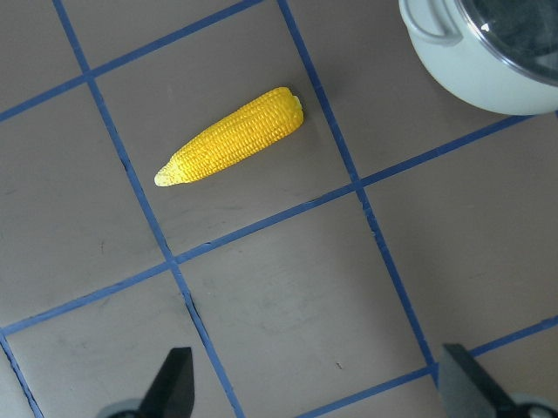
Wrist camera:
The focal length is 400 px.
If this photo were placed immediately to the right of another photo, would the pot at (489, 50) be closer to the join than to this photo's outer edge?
no
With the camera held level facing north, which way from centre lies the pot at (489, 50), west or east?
east
